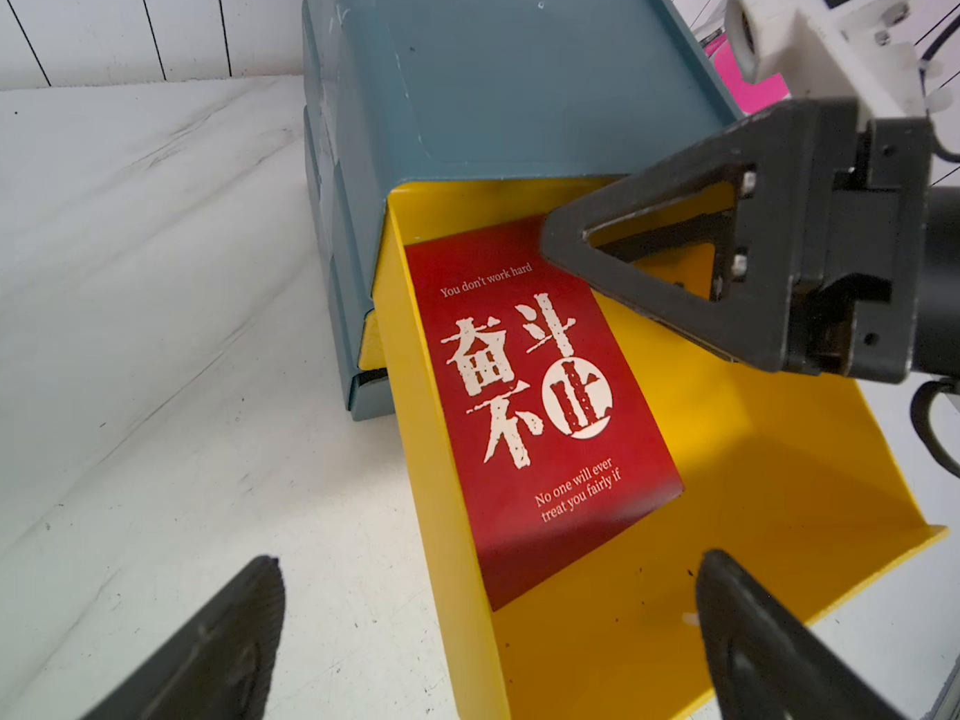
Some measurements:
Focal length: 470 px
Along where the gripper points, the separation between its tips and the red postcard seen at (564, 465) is 8.1 cm.
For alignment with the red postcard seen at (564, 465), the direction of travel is right.
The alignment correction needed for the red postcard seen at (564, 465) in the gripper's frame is 3.7 cm to the right and 5.3 cm down.
